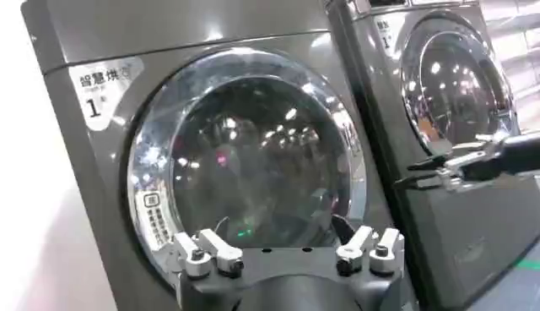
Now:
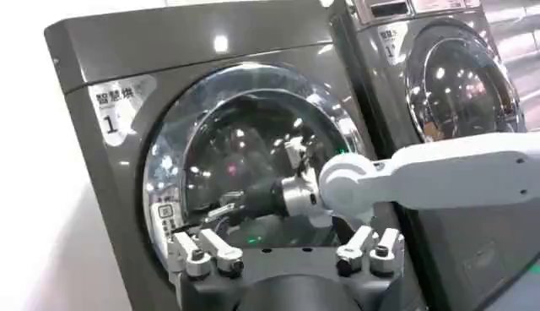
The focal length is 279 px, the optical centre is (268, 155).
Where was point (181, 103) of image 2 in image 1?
[169, 88]
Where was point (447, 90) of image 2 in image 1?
[442, 86]
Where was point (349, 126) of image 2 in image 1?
[345, 119]
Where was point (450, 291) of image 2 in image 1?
[441, 285]
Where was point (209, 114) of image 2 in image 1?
[199, 101]
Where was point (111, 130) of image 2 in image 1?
[94, 114]
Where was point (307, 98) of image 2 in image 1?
[302, 87]
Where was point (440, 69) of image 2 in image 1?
[436, 64]
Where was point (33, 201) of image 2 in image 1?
[14, 191]
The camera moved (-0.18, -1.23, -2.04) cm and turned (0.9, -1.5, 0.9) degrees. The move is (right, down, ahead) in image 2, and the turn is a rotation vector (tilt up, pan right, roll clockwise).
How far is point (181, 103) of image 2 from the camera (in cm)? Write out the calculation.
In image 1: (169, 88)
Lens distortion: small
Without the rotation = (169, 88) rotated by (-0.9, 1.5, -0.9) degrees = (176, 95)
Shift in y = 95 - 103 = -8 px, too small to triangulate
Depth ≈ 54.8 cm
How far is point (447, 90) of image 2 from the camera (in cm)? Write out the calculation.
In image 1: (442, 86)
Lens distortion: small
Without the rotation = (442, 86) rotated by (-0.9, 1.5, -0.9) degrees = (451, 87)
Shift in x = 451 - 447 = 4 px, too small to triangulate
Depth ≈ 94.0 cm
